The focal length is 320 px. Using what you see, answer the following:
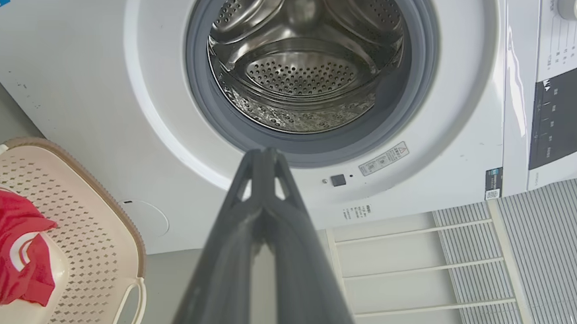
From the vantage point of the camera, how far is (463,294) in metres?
1.647

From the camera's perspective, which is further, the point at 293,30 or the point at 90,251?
the point at 293,30

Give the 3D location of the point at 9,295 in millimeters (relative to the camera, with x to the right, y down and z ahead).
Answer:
(-348, 169, 387)

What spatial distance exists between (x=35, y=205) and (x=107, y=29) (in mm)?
289

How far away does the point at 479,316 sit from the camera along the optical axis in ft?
5.281

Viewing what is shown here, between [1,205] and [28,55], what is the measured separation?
0.699ft

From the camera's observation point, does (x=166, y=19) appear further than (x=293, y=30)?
No

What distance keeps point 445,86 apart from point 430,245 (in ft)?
4.859

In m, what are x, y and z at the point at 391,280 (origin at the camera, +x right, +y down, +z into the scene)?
(0.529, 0.615, 1.765)

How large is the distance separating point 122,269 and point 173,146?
0.721ft

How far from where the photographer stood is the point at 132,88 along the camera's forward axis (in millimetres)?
454

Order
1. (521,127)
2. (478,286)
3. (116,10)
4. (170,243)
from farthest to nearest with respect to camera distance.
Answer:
(478,286) → (170,243) → (521,127) → (116,10)

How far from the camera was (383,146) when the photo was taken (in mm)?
519

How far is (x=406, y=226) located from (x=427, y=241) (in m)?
0.124

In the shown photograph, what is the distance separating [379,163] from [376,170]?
0.015m

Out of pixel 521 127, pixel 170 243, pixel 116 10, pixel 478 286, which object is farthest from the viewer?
pixel 478 286

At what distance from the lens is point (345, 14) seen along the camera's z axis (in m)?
0.724

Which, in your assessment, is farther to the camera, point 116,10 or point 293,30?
point 293,30

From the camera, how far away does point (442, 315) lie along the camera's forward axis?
1.651 metres

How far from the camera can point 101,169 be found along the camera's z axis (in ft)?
1.833

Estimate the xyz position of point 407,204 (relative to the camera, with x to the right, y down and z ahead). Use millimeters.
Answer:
(199, 71, 566)

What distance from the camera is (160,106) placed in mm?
488

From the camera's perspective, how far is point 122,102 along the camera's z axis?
0.470 metres
